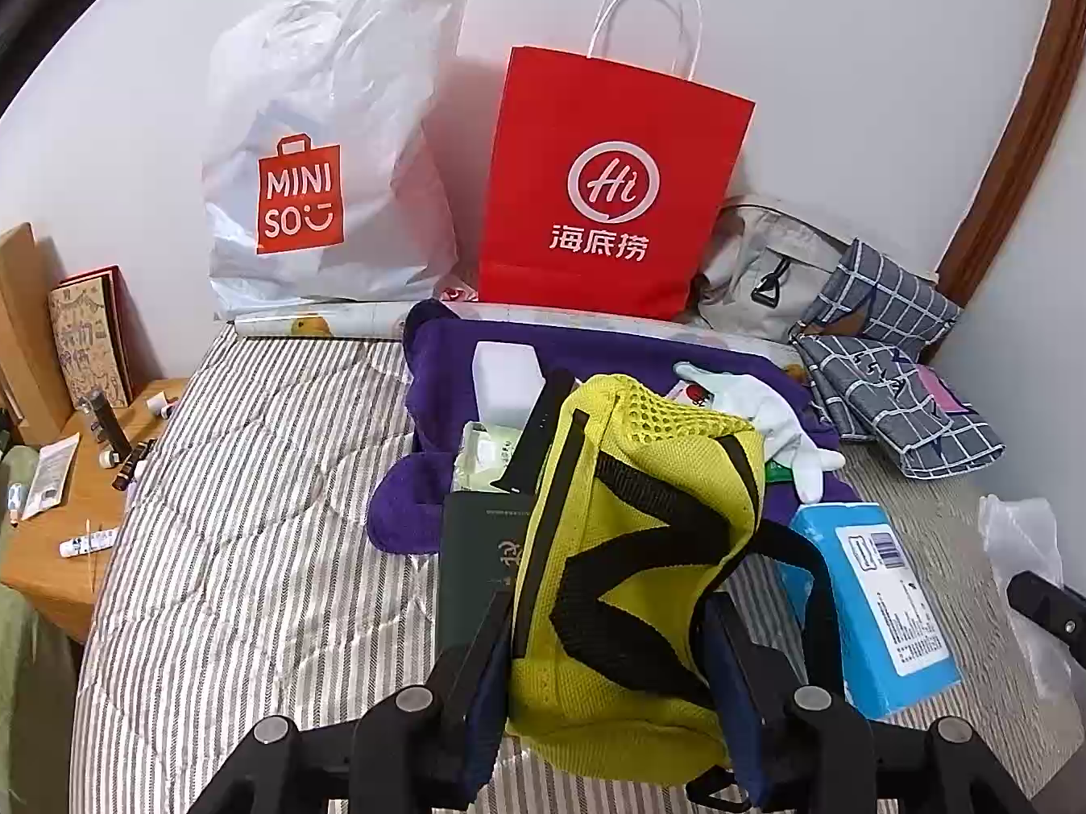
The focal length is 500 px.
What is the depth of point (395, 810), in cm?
5.1
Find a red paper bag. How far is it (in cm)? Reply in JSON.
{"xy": [612, 161], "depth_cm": 38.2}
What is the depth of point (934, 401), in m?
0.520
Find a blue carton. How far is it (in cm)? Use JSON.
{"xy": [899, 663], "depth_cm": 25.7}
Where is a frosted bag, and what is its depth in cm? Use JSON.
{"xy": [321, 183], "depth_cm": 29.5}
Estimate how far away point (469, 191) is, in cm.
43.8
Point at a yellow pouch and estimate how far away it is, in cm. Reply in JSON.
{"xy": [648, 502], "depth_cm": 9.6}
